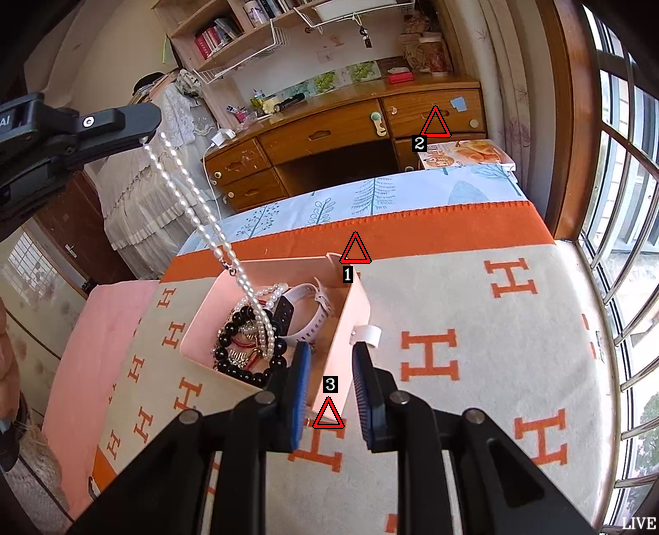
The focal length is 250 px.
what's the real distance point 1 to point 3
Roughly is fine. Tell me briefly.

Roughly 0.19 m.

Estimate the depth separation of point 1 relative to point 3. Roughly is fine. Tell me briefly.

Depth difference is 0.13 m.

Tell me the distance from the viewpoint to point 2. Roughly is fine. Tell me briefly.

Somewhere near 0.64 m.

